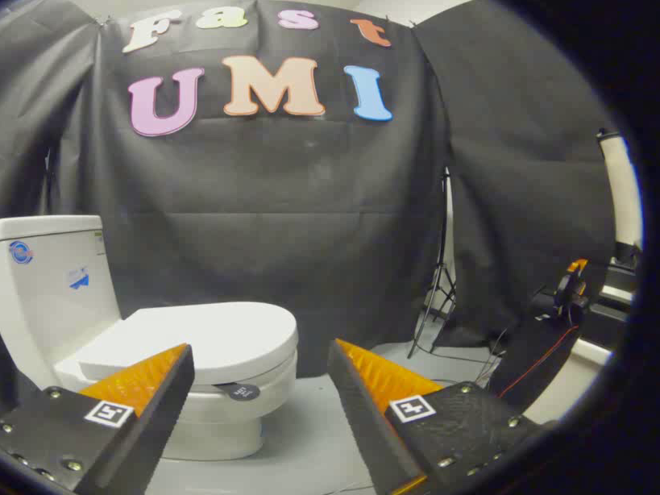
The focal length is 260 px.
The real-world distance between the tank at (47, 286) and the stand at (440, 286) is approximately 140 centimeters.
From pixel (159, 265) to pixel (392, 239) it is 83 centimeters.
The depth of the stand at (440, 286) is 119 centimeters.
The tank at (47, 286) has a depth from the camera of 27 centimeters.
Depth comparison of pixel (159, 265) and pixel (104, 312): the farther is pixel (159, 265).
The estimated depth of pixel (138, 112) from the camera is 68 centimeters.
The distance from the camera to pixel (129, 98) comes out to 65 centimeters.
From the viewpoint of this photo, pixel (439, 91) is 100 centimeters away.
